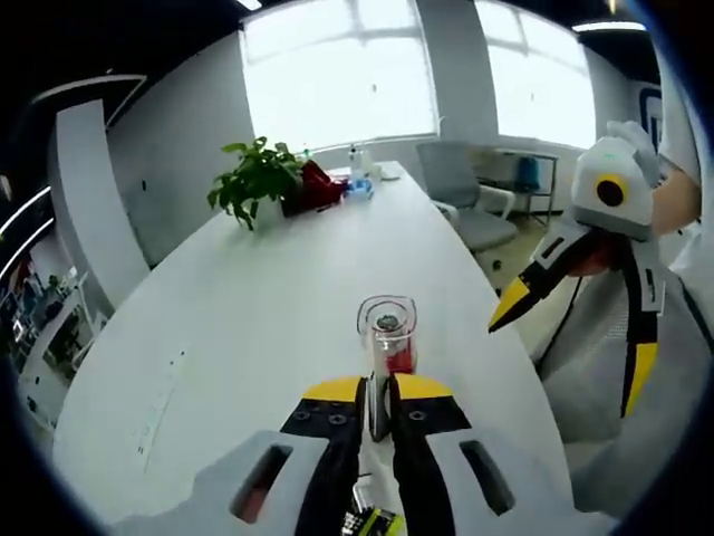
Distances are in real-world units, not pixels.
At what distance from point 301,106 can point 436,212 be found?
1.97 meters

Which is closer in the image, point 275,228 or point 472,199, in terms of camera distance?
point 275,228

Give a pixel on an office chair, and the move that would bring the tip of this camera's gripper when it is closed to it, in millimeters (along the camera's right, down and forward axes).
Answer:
(463, 197), offset (707, -542, 1364)

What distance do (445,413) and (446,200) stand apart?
158.5 centimetres

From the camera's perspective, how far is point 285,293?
469 mm

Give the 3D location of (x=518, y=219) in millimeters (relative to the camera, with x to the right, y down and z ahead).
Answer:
(1790, -556, 2251)

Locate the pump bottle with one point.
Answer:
(386,333)

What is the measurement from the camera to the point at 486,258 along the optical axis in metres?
1.74

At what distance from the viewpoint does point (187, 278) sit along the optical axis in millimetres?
607

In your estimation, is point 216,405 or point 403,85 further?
point 403,85

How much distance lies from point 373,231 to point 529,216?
261.5cm

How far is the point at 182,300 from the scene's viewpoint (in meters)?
0.51

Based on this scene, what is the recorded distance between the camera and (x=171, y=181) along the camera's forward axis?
6.514ft

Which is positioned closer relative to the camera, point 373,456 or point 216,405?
point 373,456

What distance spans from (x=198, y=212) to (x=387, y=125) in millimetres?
2301

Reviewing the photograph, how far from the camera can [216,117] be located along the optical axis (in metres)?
1.73

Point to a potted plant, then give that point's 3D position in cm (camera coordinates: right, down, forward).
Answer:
[259,178], at (-34.0, -29.6, 69.1)

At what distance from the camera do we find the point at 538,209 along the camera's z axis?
2.23m

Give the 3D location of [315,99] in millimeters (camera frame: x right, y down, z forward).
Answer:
(-449, -1601, 1814)

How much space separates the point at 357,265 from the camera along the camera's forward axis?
51.5 cm
